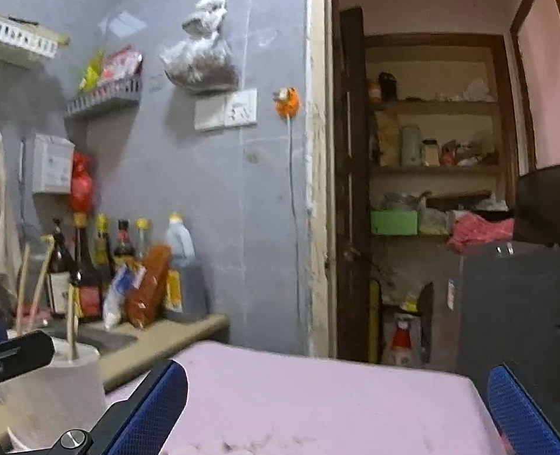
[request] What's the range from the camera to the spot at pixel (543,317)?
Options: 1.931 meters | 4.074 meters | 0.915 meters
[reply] 0.915 meters
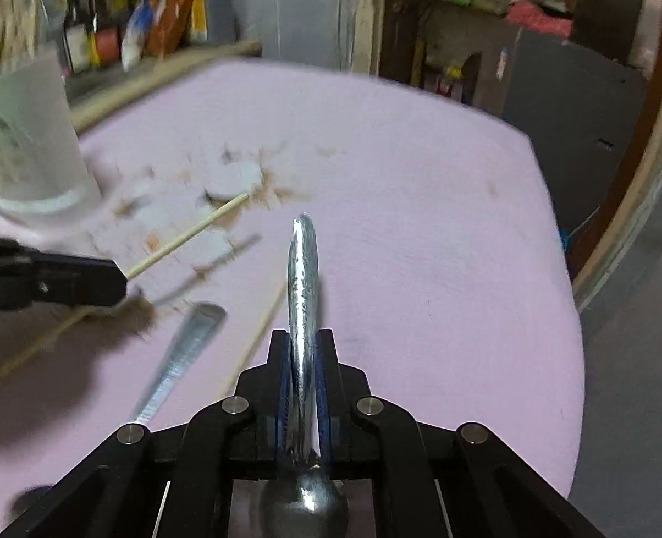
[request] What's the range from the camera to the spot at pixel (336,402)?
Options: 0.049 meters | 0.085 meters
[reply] 0.085 meters
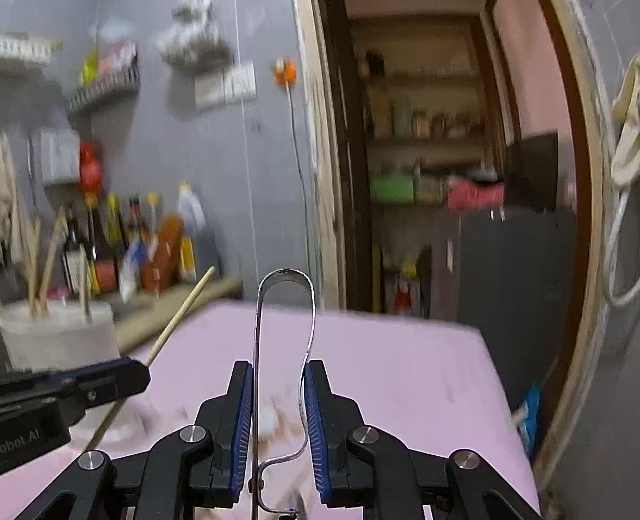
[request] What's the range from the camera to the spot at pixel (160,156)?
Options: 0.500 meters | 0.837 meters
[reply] 0.837 meters
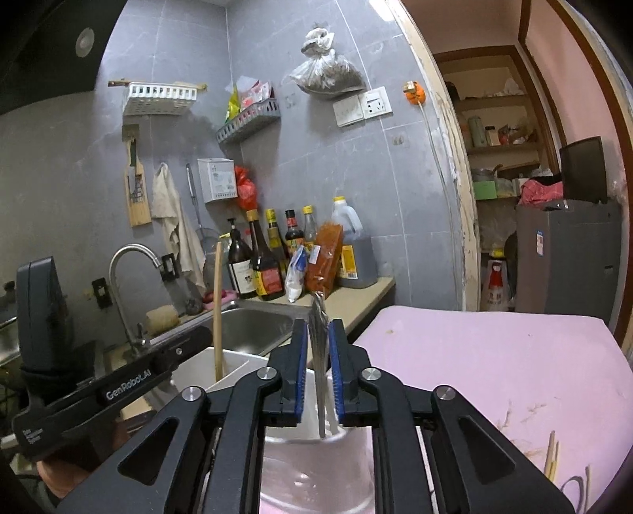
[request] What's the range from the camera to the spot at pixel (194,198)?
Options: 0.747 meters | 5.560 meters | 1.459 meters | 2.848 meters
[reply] 0.747 meters
